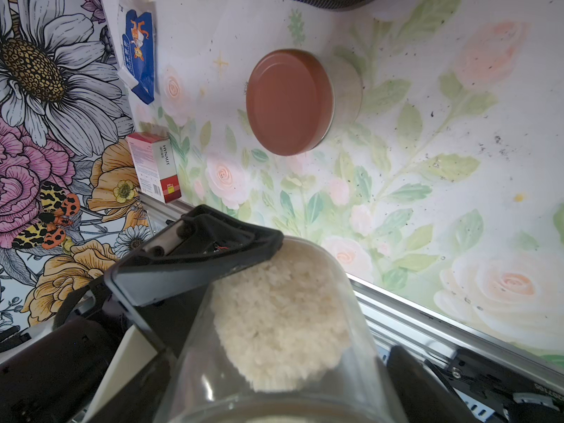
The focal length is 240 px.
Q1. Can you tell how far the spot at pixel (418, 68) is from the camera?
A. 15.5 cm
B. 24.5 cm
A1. B

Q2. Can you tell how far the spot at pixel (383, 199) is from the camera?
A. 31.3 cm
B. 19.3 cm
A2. A

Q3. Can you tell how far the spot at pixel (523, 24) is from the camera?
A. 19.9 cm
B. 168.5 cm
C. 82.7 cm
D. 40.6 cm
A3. A

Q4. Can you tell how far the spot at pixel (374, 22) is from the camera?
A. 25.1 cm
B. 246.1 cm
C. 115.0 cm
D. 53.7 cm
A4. A

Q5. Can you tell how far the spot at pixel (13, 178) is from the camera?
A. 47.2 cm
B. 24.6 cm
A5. A

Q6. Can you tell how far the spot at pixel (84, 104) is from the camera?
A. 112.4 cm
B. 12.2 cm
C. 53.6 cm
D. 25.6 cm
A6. C

